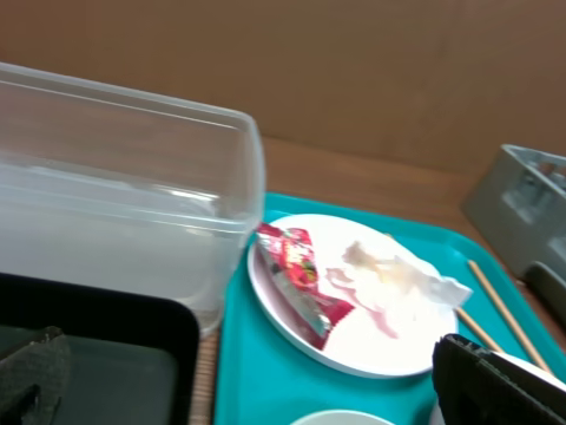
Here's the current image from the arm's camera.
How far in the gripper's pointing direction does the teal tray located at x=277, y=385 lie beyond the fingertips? 11.4cm ahead.
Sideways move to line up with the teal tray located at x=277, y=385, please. Around 1.7cm right.
